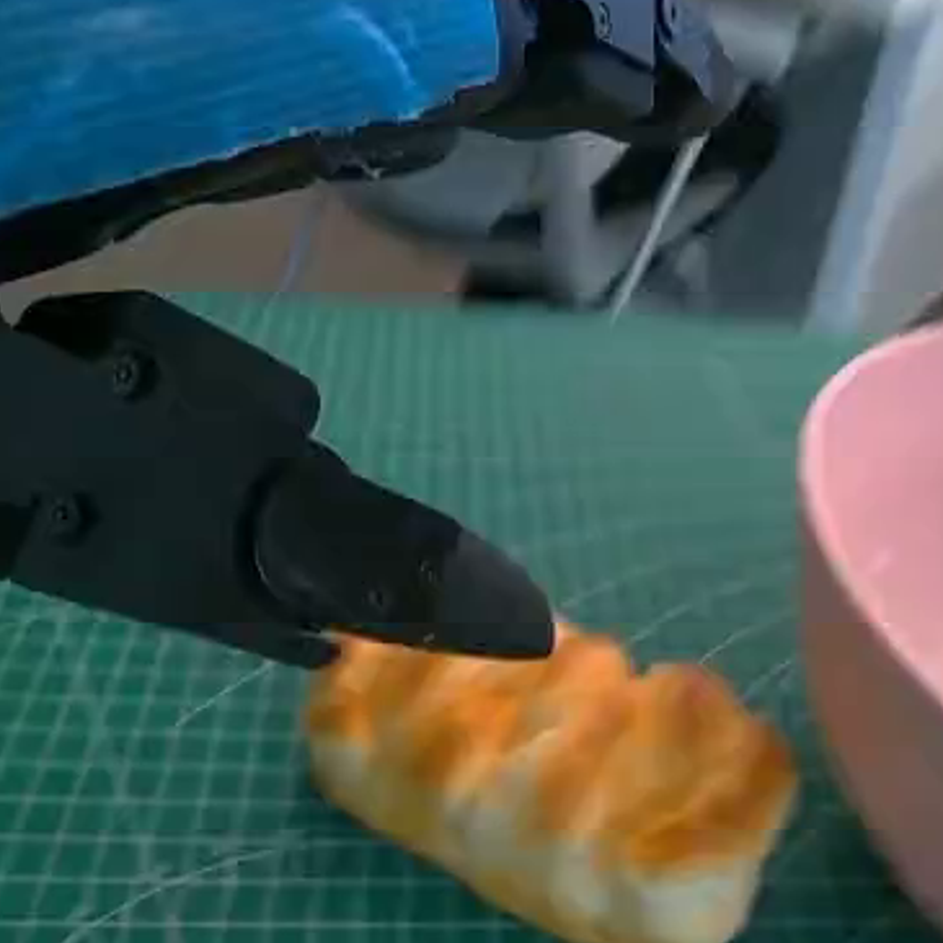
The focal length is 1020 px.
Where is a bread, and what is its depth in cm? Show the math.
Location: (605, 799)
Endpoints: (316, 677), (765, 856)
Span in the image = √((765 - 316)² + (856 - 677)²) = 483 px
Actual span ≈ 10.1 cm
Distance from the camera = focal length · actual span / span in the image = 1020 · 10.1 / 483 = 21.3 cm
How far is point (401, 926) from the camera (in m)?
0.212
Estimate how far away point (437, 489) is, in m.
0.344
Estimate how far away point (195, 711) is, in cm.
25.3
